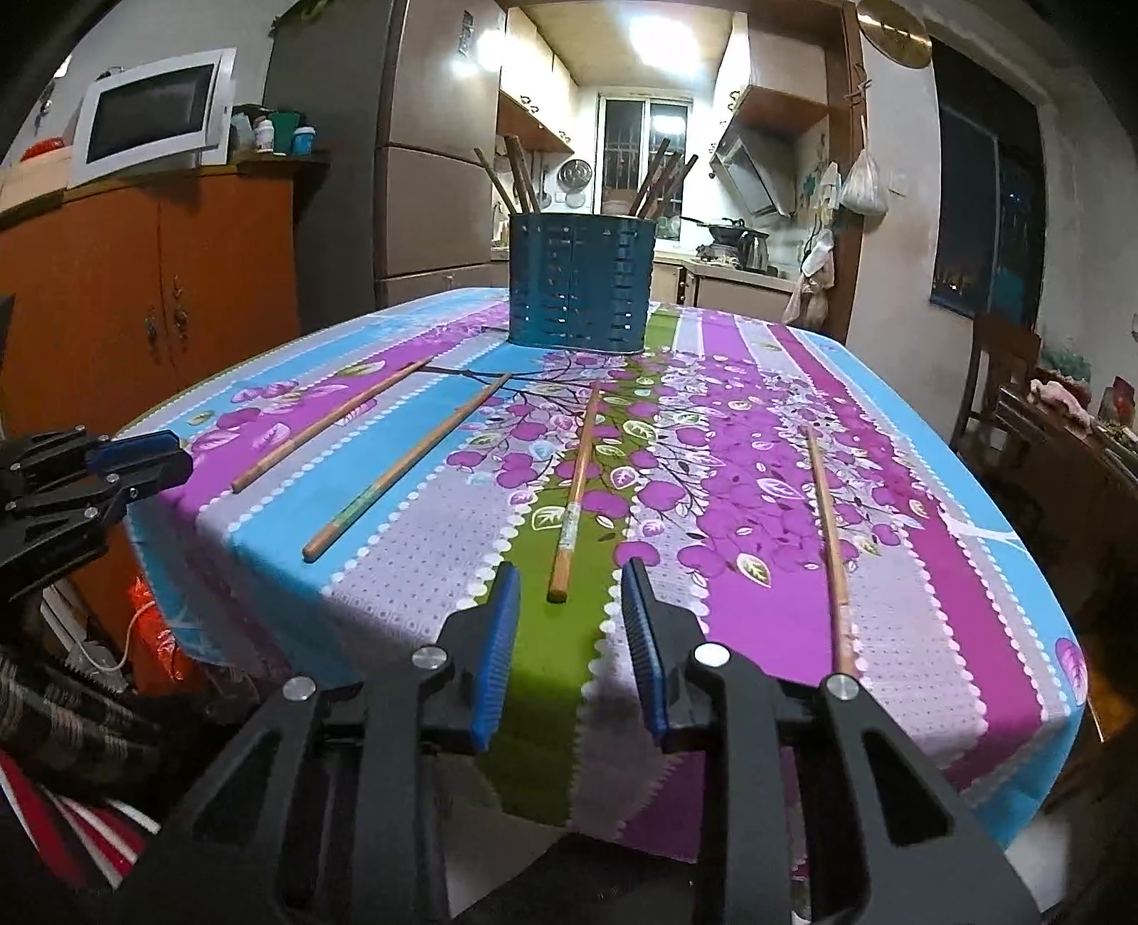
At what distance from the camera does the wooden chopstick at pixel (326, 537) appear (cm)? About 16.5 cm.
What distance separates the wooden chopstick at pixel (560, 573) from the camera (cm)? About 15.9 cm.
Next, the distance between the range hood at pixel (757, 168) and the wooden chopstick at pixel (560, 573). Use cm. About 254.0 cm.
